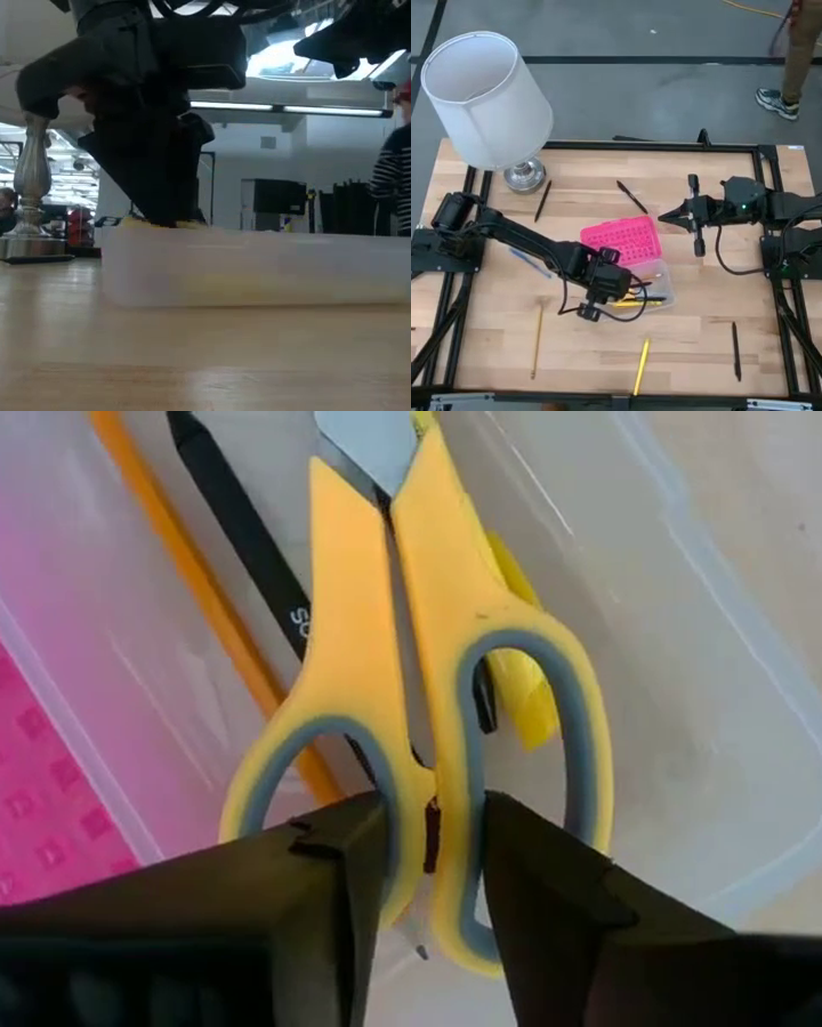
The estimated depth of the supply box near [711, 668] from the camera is 144 millimetres.
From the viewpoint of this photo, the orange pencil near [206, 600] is 142 millimetres away.
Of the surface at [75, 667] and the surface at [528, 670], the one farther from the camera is the surface at [75, 667].
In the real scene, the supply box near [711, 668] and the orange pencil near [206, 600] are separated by 131 millimetres, point to point.
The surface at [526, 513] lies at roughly 146 millimetres from the camera.
